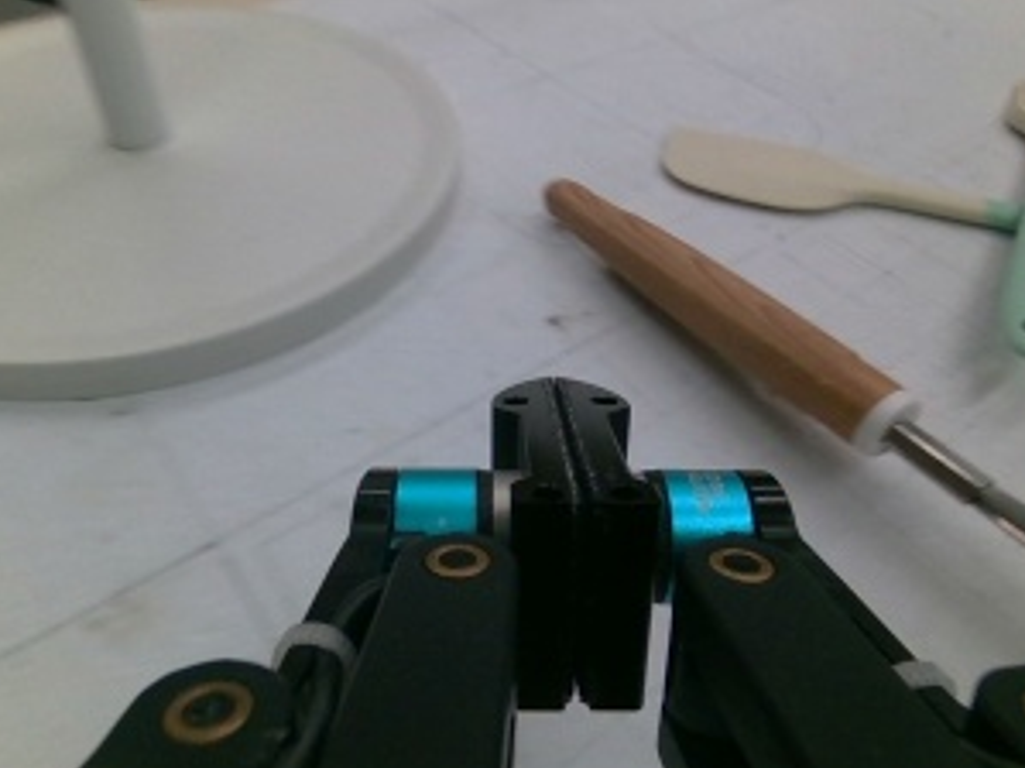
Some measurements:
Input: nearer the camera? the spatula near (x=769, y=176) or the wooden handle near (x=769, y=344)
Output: wooden handle
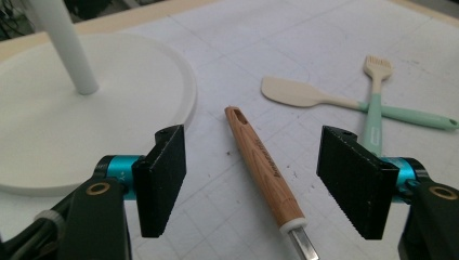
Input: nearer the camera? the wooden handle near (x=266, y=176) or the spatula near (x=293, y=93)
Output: wooden handle
